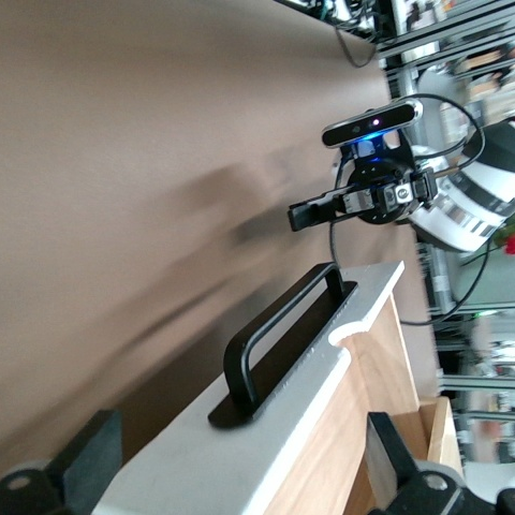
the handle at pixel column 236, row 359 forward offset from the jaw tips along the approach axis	7 centimeters
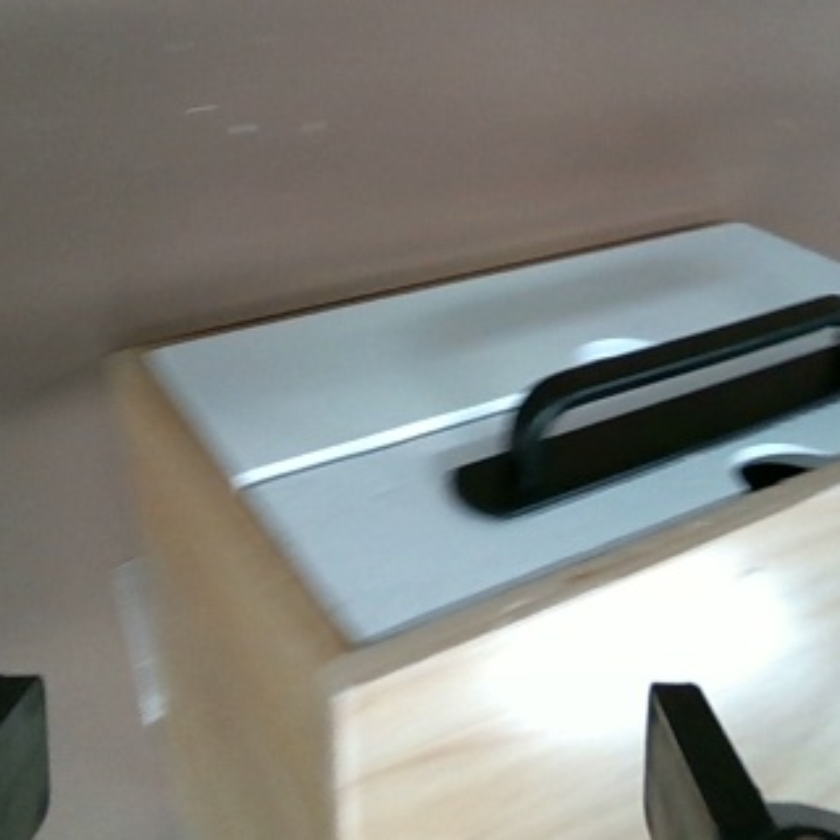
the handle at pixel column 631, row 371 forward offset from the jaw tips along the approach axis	17 centimeters
